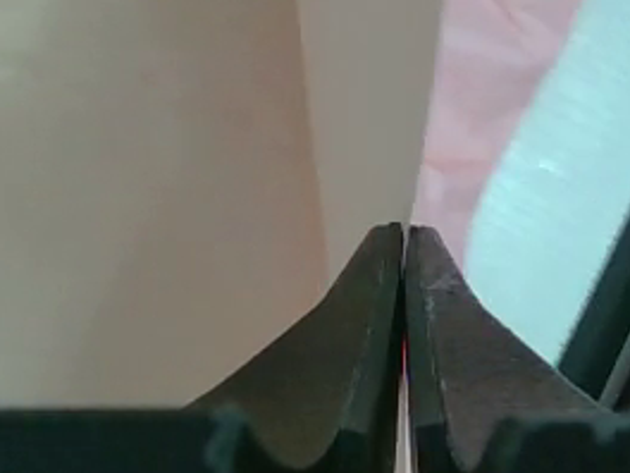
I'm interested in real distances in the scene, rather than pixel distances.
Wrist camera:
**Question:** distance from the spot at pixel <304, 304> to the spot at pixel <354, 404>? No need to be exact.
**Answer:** 0.28 m

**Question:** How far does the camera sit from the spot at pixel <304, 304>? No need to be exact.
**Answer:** 0.36 m

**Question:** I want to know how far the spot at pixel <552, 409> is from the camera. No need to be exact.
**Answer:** 0.08 m

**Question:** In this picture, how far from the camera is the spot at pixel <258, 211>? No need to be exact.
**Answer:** 0.35 m

